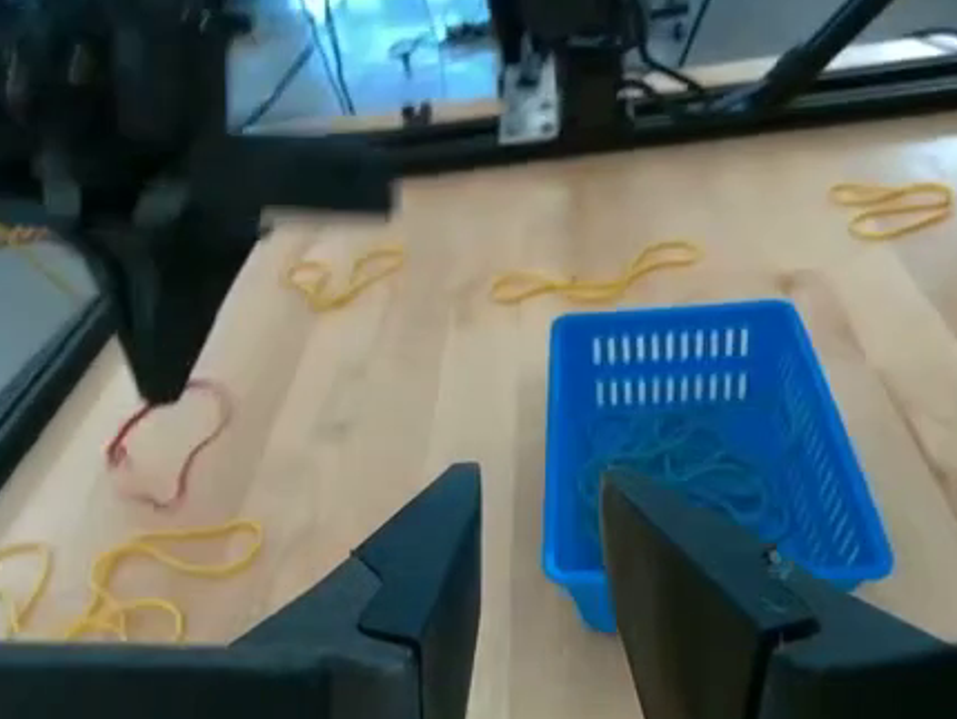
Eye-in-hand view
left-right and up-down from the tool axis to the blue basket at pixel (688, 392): right by 94 millimetres, then down by 73 millimetres
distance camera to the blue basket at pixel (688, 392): 361 millimetres
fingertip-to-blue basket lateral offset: right by 94 millimetres
